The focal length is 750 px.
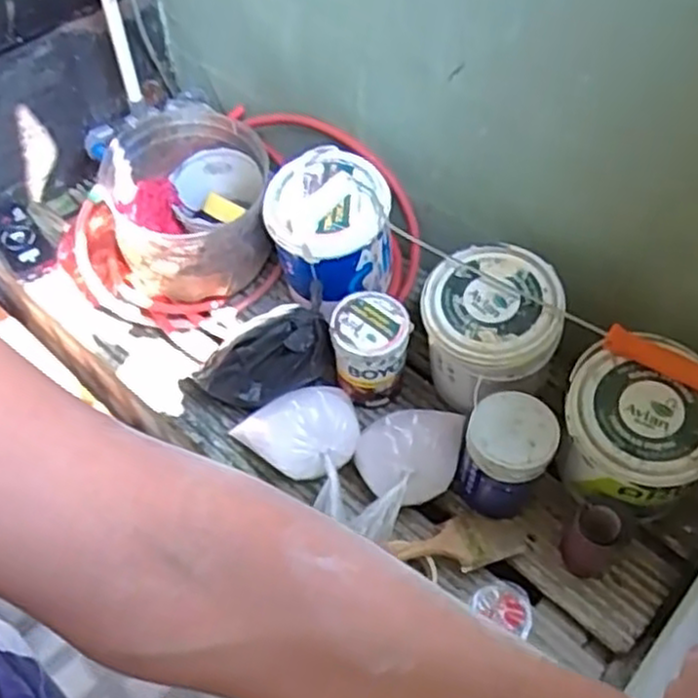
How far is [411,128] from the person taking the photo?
106.7 cm

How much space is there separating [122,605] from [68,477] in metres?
0.049

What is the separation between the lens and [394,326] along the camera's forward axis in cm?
102.1

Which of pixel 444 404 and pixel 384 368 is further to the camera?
pixel 444 404

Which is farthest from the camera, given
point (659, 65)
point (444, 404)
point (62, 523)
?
point (444, 404)

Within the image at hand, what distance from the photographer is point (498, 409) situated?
91.6 centimetres

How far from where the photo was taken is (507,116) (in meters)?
0.954

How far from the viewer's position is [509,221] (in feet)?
3.497

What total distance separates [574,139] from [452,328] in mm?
278

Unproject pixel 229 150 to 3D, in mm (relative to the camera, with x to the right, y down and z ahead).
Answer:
(-178, -295, 1113)

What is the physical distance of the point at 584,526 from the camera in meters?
0.914

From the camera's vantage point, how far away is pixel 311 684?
284mm

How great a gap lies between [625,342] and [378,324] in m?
0.318

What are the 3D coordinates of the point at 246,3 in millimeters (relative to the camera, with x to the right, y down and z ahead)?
(-154, -517, 1119)

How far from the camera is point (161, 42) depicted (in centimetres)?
126.9

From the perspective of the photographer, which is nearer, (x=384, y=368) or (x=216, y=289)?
(x=384, y=368)

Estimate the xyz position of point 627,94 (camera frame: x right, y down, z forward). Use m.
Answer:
(0.323, -0.295, 0.866)

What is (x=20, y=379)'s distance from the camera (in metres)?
0.267

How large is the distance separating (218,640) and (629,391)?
73.0 cm

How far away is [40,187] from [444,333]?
2.617 ft

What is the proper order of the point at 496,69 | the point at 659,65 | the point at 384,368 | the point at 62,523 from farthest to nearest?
1. the point at 384,368
2. the point at 496,69
3. the point at 659,65
4. the point at 62,523

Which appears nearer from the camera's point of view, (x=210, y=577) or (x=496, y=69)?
(x=210, y=577)

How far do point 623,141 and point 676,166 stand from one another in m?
0.069
